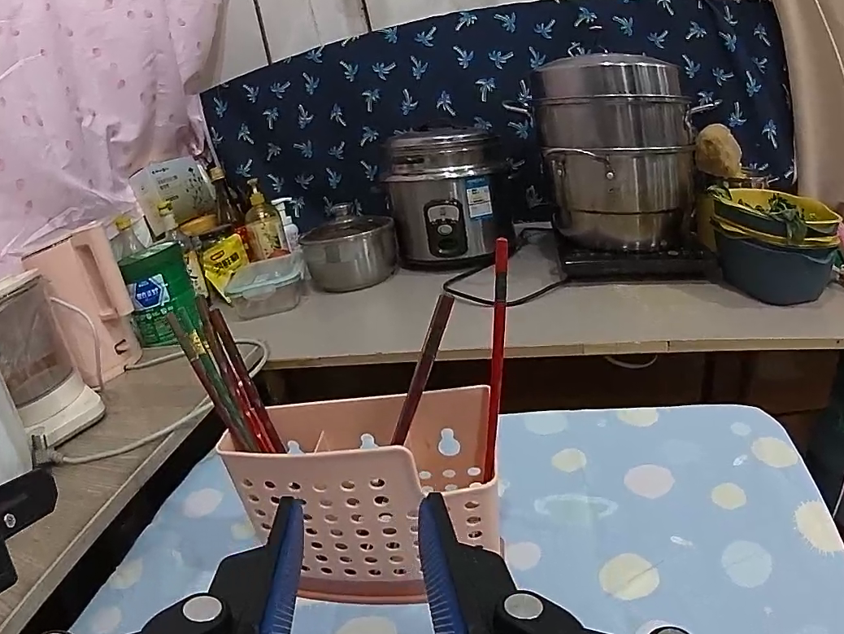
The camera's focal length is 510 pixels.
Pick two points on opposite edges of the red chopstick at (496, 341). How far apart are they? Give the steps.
Real size ≈ 15.5 cm
Opposite edges: (490, 480), (502, 238)
Size in the image = sqrt((502 - 490)^2 + (480 - 238)^2) = 242 px
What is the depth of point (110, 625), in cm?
38.2
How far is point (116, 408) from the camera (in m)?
0.64
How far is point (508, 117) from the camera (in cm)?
96.2
